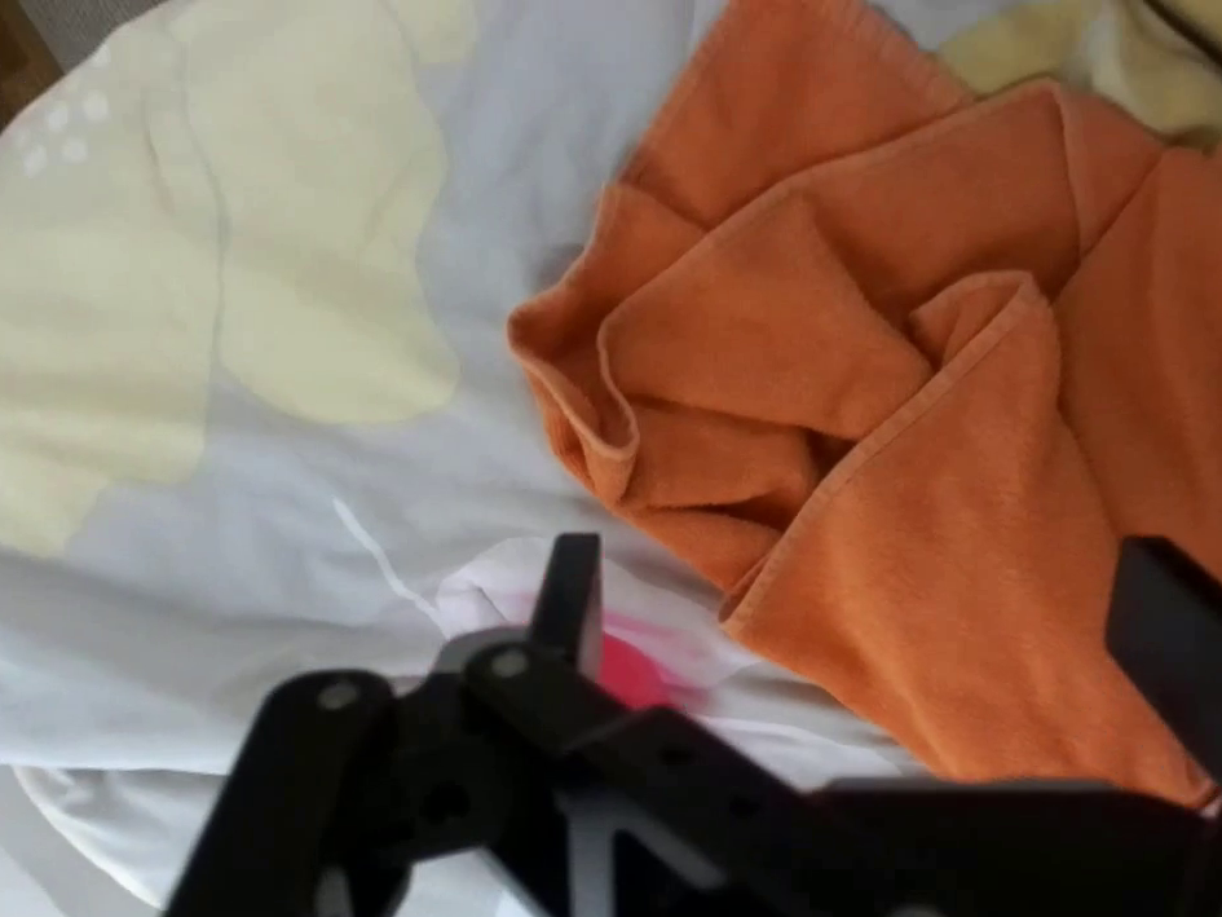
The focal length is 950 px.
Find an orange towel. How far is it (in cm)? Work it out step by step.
Position in the image: (945, 338)
Opposite edges: (827, 687), (1201, 155)
Size in the image = √((1201 - 827)² + (687 - 155)²) = 650 px
True size ≈ 27.8 cm
Distance = focal length · true size / size in the image = 950 · 27.8 / 650 = 40.6 cm
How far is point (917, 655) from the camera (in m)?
0.408
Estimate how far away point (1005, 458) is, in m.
0.370
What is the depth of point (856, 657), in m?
0.451
